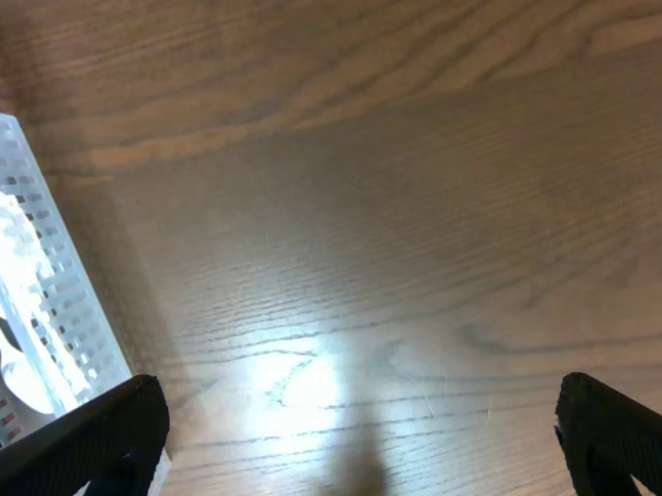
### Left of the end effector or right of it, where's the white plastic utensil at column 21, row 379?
Left, that's it.

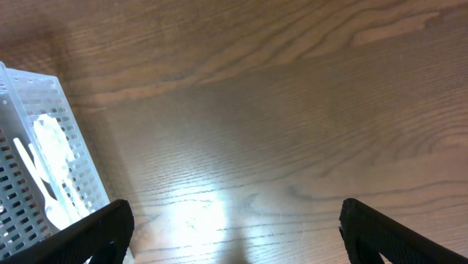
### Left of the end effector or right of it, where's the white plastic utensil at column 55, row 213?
Left, that's it.

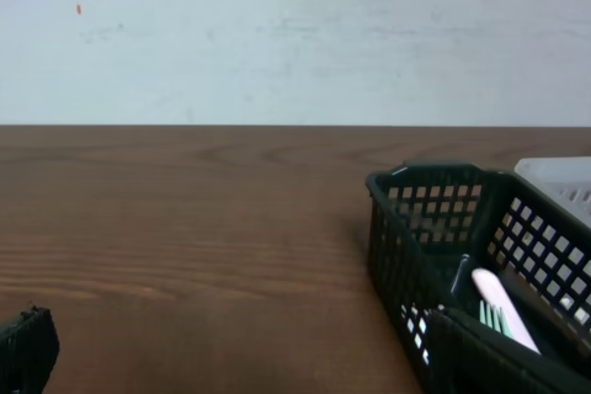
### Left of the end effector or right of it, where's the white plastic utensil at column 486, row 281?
Right, that's it.

